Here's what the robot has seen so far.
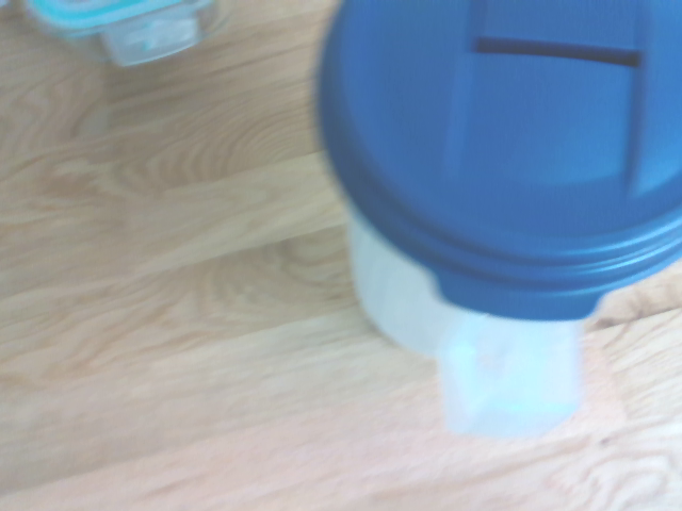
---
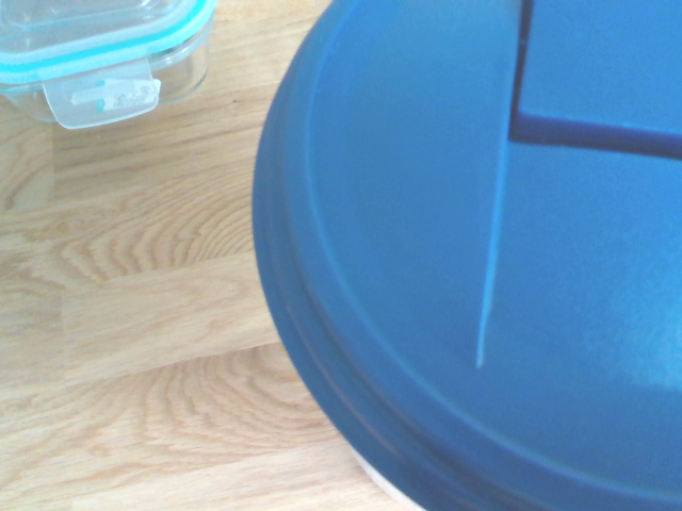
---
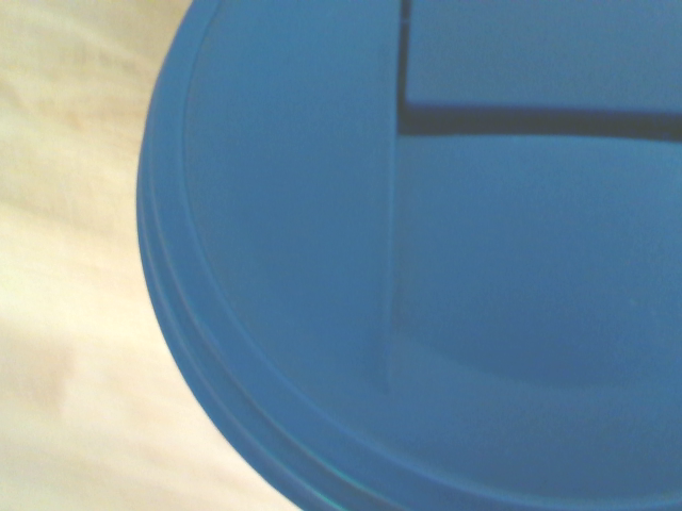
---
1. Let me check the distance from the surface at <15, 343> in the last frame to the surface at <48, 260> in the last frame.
2 inches
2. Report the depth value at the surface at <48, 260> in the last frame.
15 inches
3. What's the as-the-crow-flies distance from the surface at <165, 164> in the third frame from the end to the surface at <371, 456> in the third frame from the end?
8 inches
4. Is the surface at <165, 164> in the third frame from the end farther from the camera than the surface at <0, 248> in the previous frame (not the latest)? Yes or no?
yes
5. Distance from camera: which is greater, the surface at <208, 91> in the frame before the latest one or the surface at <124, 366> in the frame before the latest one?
the surface at <208, 91> in the frame before the latest one
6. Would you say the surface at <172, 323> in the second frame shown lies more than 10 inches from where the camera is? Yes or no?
yes
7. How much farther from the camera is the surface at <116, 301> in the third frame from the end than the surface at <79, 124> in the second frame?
3 inches
